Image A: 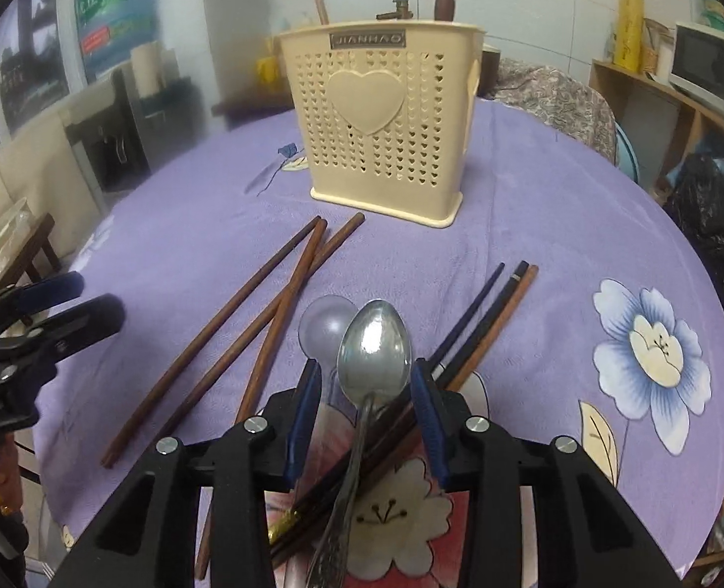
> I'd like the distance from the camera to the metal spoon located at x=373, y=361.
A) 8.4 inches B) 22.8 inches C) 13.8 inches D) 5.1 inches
D)
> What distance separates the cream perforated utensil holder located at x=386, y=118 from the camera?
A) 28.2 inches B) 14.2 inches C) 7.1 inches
C)
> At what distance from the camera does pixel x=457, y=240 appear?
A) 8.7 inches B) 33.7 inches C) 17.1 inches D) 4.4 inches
A)
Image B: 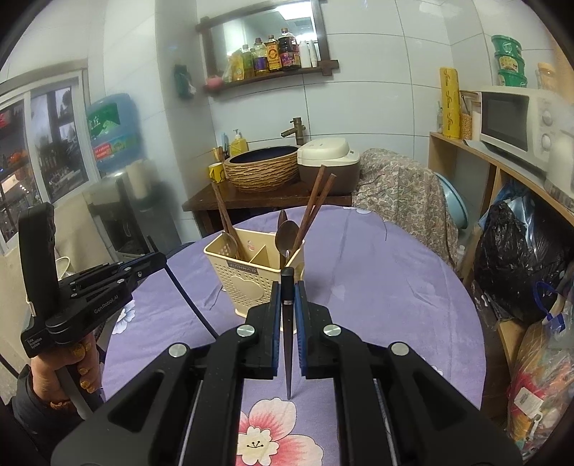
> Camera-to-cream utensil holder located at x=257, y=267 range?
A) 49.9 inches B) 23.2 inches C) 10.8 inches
C)
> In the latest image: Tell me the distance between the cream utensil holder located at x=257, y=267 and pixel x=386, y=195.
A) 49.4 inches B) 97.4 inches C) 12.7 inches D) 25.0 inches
D)
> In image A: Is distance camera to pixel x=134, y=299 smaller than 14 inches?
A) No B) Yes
B)
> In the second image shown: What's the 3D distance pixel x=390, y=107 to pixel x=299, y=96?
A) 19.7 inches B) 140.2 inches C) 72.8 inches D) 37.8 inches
A)
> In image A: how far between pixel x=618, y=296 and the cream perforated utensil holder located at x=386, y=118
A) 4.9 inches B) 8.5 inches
B)
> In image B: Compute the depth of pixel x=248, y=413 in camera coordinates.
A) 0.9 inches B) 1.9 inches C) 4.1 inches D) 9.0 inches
D)
